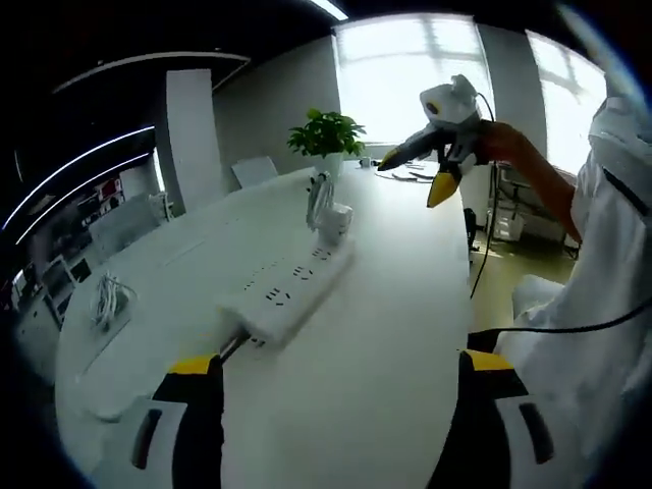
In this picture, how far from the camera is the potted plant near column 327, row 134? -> Roughly 34.6 inches from the viewpoint.
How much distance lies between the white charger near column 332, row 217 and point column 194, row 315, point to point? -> That's roughly 9.2 inches.
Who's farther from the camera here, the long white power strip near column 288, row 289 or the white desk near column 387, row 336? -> The long white power strip.
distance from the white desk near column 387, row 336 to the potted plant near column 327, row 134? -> They're about 37.2 inches apart.
